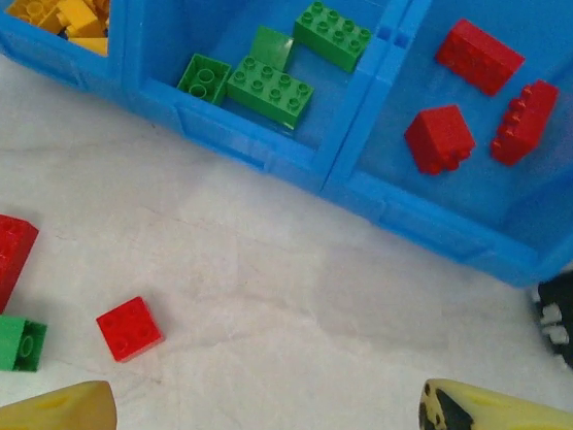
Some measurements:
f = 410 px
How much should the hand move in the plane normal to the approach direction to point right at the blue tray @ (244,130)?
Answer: left by 1.3 cm, up by 2.4 cm
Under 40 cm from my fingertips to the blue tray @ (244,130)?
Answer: yes
